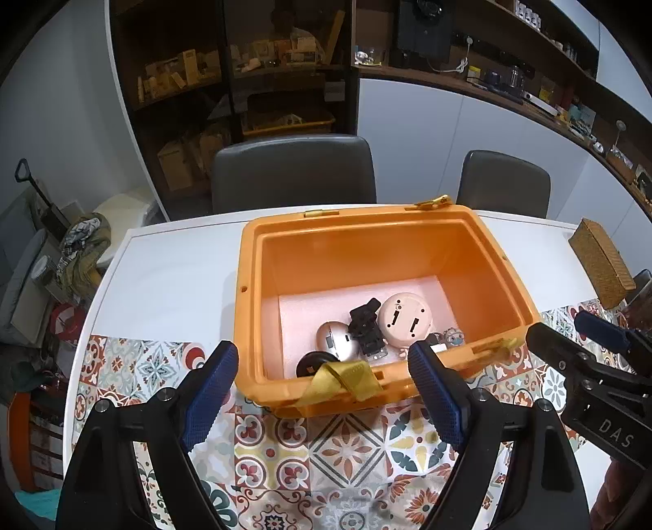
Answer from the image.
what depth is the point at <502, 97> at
about 692mm
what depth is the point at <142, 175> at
about 1082mm
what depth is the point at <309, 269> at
about 326mm
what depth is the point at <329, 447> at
about 249mm
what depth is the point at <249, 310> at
about 201mm
